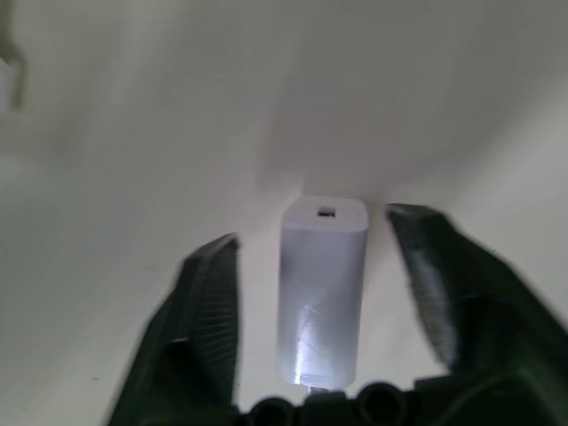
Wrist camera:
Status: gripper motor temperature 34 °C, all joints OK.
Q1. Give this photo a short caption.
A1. Pale block between dark gripper fingers

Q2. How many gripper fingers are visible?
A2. Two

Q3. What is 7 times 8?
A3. Seven times eight is 56.

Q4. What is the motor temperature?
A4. 34 °C

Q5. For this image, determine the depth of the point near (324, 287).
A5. Depth: 9.5 centimetres.

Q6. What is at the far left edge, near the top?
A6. It's a blurry, whitish object that is only partly in view.

